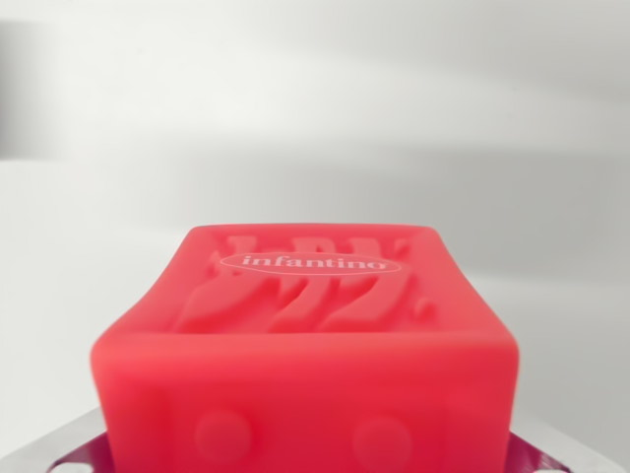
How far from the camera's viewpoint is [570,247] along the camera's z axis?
227 mm

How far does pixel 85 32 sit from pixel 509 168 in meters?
0.185

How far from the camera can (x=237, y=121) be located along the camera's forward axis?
0.212 meters

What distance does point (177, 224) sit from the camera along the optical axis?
225 mm

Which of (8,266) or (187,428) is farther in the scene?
(8,266)

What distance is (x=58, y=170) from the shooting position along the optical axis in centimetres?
21.8

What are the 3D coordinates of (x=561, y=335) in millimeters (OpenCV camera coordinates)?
(114, 47, 239)

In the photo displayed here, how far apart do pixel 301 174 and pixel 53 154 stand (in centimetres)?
10.7

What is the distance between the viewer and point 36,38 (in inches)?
8.00

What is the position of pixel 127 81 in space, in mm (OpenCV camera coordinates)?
(-81, -65, 208)

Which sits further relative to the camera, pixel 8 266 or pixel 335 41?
pixel 8 266

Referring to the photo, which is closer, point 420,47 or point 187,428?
point 187,428

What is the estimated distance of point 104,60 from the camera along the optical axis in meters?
0.206

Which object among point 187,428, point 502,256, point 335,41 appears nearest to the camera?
point 187,428

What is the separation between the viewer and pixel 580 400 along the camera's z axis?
0.249 metres

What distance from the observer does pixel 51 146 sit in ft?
0.706

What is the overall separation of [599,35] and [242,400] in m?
0.209

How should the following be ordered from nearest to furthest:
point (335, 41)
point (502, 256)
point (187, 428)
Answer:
1. point (187, 428)
2. point (335, 41)
3. point (502, 256)

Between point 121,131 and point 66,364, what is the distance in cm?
11.8

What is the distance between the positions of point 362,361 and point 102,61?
0.190m

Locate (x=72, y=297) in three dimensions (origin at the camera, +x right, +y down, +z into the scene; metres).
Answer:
(-0.117, 0.028, 0.235)

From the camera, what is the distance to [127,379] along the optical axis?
0.067 meters

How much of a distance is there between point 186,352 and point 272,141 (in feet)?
0.516
